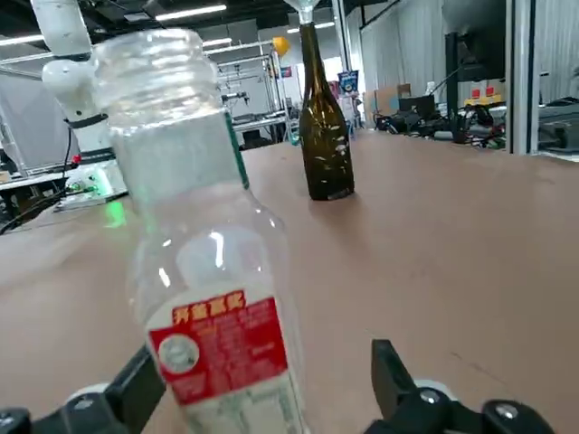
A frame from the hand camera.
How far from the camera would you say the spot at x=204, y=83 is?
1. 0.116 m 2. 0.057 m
1.
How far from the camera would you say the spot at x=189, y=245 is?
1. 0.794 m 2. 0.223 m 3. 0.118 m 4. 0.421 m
3.
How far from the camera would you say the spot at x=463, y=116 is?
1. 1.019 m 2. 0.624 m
1.
